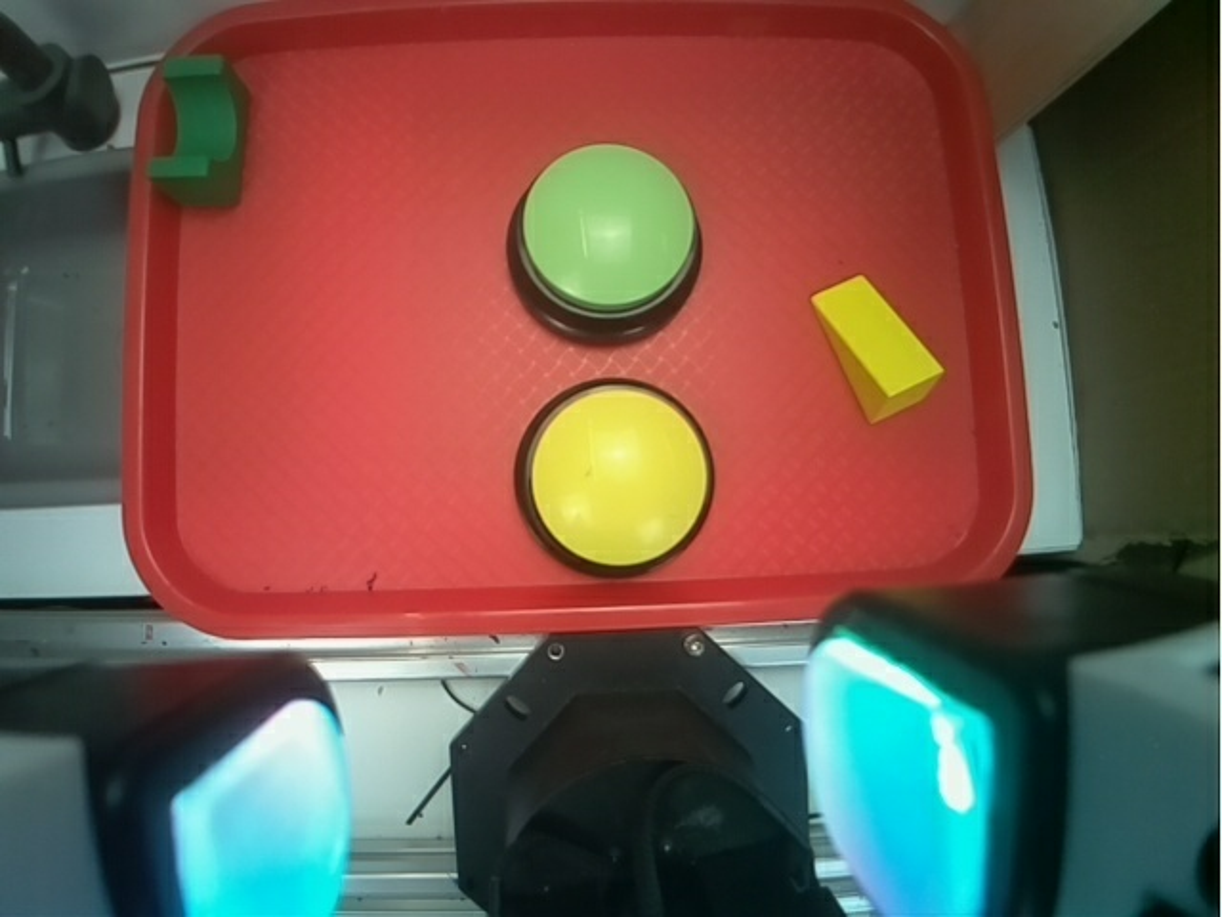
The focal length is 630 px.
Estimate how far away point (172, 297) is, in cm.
29.6
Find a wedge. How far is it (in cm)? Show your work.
Location: (879, 346)
Edge pixels: (848, 280), (911, 406)
Apparent size = sqrt((911 - 848)^2 + (406 - 280)^2) = 141 px
Actual size ≈ 6.7 cm
Distance from the camera = focal length * actual size / apparent size = 630 * 6.7 / 141 = 29.9 cm
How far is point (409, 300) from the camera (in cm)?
30.2
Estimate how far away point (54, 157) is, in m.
0.315
